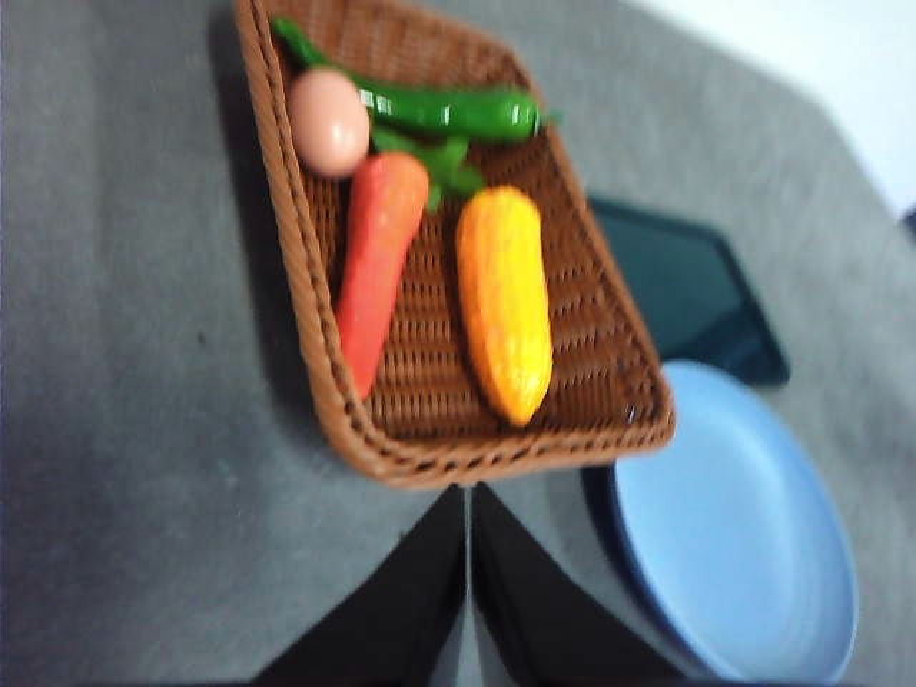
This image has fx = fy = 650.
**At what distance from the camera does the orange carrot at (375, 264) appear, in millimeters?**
307 millimeters

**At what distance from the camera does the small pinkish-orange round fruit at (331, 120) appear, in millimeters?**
329 millimeters

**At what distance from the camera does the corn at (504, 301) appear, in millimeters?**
326 millimeters

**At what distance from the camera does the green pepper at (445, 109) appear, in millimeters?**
393 millimeters

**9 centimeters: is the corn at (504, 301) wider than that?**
No

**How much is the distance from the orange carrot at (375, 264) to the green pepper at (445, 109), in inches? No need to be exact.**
5 inches

